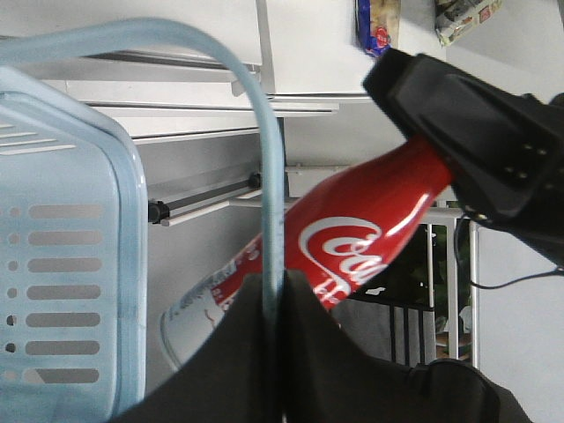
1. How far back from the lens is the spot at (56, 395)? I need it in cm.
31.1 centimetres
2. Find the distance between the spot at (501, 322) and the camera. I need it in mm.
1164 millimetres
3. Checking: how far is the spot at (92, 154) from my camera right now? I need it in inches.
10.7 inches
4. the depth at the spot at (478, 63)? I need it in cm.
127.9 centimetres
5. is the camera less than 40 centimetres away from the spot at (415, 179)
Yes
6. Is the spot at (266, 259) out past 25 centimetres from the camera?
No
